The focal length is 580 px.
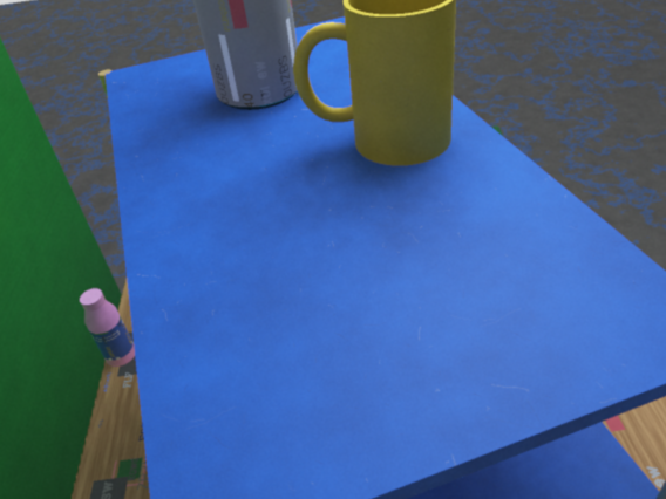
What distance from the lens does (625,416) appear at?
0.723m

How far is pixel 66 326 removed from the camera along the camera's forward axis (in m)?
1.141

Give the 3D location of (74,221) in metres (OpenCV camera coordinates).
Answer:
(-0.555, -0.059, 1.242)

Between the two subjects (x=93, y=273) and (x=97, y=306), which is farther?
(x=93, y=273)

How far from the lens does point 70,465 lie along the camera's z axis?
3.567 feet

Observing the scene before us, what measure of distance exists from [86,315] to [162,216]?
1.626 ft

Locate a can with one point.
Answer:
(245, 27)

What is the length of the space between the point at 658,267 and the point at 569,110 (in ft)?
8.636

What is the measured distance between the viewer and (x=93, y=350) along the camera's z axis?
125.2cm

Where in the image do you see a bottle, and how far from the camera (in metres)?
(107,328), 0.807 metres

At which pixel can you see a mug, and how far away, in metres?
[392,68], 0.346 metres

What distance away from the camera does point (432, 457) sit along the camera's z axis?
23.4 centimetres

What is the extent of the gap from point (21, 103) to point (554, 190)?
3.429 ft

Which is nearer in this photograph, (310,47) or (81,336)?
(310,47)

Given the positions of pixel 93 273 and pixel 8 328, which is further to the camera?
pixel 93 273

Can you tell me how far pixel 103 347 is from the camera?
0.828m

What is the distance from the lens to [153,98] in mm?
508

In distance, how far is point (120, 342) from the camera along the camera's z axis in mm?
834

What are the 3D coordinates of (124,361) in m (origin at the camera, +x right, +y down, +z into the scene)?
(-0.306, 0.164, 0.856)

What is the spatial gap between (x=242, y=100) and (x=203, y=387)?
0.877 feet
